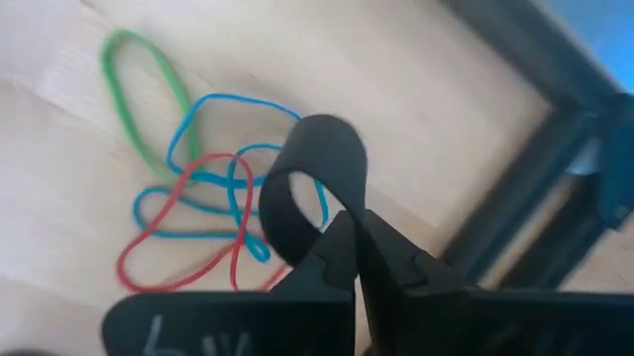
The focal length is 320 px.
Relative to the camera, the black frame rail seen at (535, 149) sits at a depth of 189 mm.
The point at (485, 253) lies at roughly 191 mm from the camera.
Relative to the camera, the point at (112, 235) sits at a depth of 165 mm.
